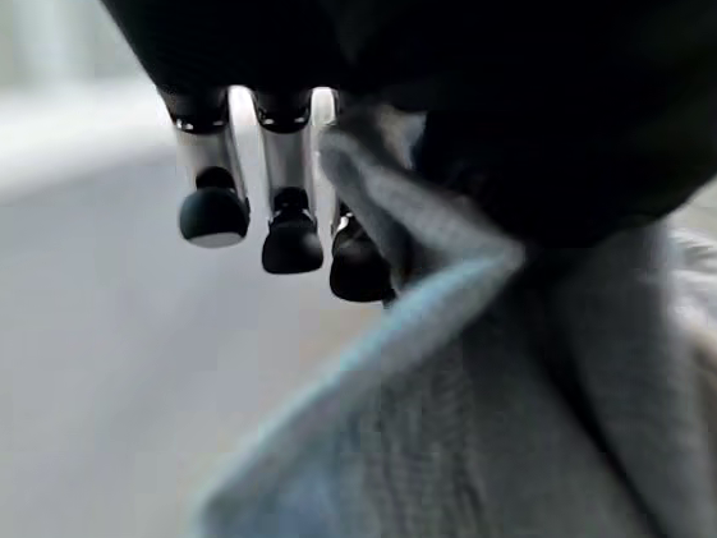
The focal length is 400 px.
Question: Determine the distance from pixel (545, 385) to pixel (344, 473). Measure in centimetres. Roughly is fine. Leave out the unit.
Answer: 4

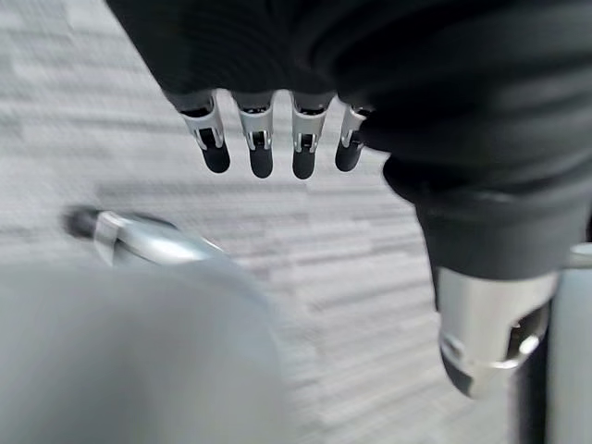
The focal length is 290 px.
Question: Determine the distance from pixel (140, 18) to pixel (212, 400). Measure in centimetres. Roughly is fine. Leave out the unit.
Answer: 20

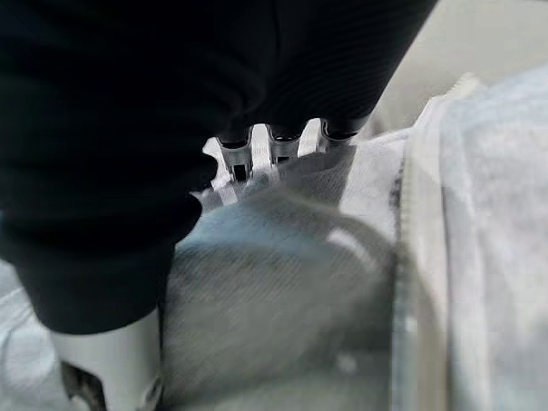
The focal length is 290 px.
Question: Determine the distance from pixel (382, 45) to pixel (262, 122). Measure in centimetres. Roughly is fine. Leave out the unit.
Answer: 4

